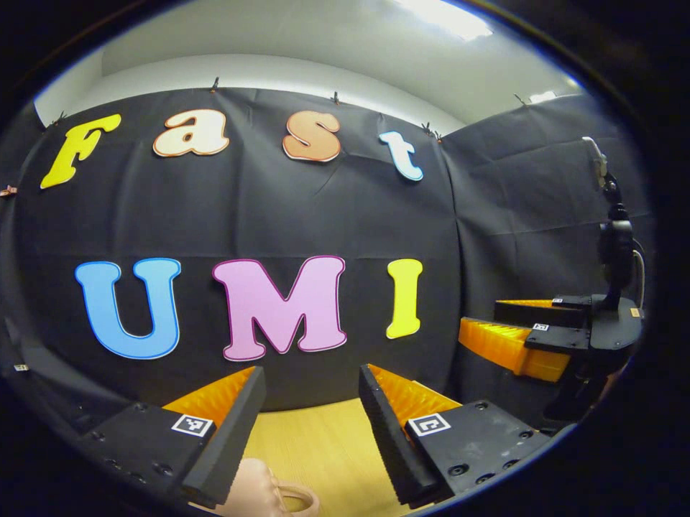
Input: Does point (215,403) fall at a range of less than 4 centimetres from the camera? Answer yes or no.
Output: no
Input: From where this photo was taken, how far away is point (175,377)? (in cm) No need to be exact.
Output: 40 centimetres
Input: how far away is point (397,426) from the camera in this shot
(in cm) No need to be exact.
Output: 6 centimetres
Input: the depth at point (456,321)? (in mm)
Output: 879 millimetres
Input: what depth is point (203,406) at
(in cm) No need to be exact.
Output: 7 centimetres
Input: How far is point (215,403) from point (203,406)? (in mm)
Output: 7 millimetres
